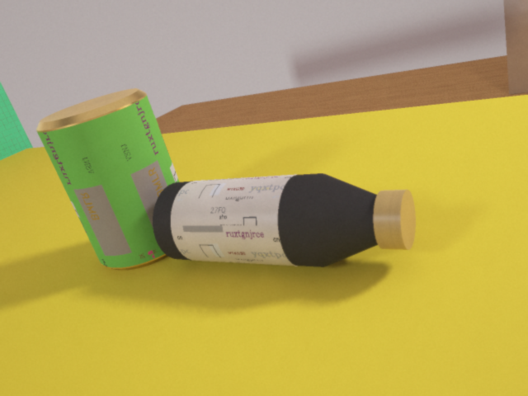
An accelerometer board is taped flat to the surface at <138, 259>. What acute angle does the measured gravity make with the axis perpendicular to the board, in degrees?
89
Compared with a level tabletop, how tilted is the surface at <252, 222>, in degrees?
62
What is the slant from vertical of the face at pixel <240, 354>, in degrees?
90
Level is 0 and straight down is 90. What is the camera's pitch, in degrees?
23
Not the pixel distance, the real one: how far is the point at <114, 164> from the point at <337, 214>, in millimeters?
144
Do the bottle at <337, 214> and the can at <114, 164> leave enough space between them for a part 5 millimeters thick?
Yep.
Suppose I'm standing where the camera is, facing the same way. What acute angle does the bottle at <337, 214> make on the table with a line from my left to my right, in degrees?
28
